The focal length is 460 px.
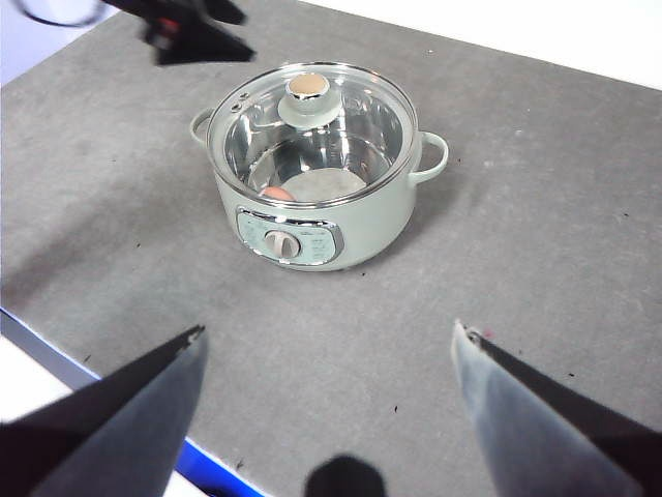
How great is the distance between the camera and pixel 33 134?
2.493 feet

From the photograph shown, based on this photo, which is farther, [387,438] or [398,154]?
[398,154]

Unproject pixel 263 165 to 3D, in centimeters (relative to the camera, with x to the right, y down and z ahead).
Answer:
(-10.0, -10.7, 61.0)

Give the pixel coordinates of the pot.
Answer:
(311, 198)

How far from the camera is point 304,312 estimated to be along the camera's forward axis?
54.5 centimetres

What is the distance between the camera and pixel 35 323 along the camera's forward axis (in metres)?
0.557

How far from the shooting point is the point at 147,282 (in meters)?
0.583

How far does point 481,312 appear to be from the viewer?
0.531 meters

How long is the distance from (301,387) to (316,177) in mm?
285

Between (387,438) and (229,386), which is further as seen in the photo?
(229,386)

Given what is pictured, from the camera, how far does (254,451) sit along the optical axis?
45.9cm

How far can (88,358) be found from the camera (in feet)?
1.729

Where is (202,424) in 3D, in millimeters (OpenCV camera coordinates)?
(-140, 181, 478)

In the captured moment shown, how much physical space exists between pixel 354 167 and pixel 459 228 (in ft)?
0.533

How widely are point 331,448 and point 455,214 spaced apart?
1.077 ft

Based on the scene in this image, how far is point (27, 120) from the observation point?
0.780 m

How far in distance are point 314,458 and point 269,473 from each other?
4.5 centimetres

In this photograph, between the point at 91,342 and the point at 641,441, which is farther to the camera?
the point at 91,342
